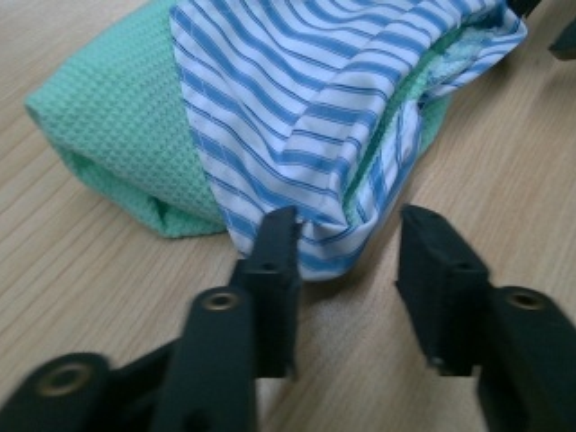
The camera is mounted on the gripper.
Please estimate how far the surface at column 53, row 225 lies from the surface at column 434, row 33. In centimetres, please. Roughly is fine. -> 14
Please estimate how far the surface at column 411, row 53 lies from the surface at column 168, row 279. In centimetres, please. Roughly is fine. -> 11
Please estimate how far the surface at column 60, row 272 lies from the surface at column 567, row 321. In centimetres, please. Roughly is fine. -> 14
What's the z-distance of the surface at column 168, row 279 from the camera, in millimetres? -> 126
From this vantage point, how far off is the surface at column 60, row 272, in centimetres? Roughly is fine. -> 13
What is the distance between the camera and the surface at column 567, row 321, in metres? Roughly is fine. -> 0.06
